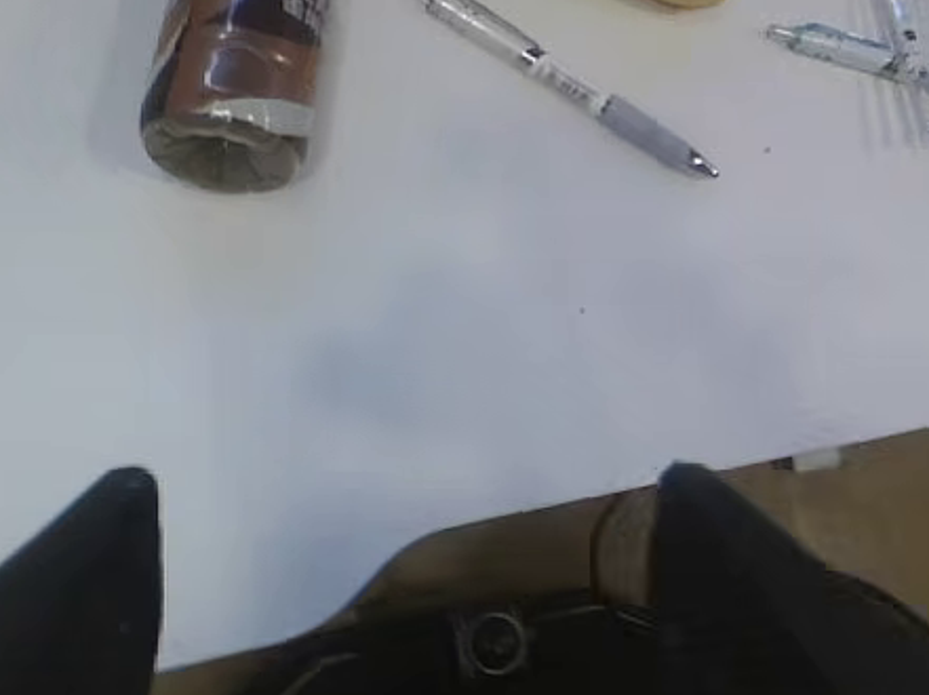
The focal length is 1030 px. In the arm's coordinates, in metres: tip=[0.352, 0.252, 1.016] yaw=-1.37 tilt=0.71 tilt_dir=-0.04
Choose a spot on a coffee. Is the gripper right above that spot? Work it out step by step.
Coffee: at (243, 9)
Where the gripper would land: (246, 582)
Offset right in the image ≈ -0.015 m
Offset up in the image ≈ 0.181 m
Image right, in the arm's axes = (cos(yaw), sin(yaw)) = (cos(-1.37), sin(-1.37)) = (0.199, -0.980)
Image up, in the arm's axes = (-sin(yaw), cos(yaw)) = (0.980, 0.199)
Move = offset right × image right + offset up × image up = -0.015 × (0.199, -0.980) + 0.181 × (0.980, 0.199) = (0.174, 0.051) m
New position = tip + move = (0.352, 0.252) + (0.174, 0.051) = (0.526, 0.303) m
Distance to move = √(0.174² + 0.051²) = 0.181 m
Lined up (within 0.02 m)? 0.181 ≥ 0.02, so no
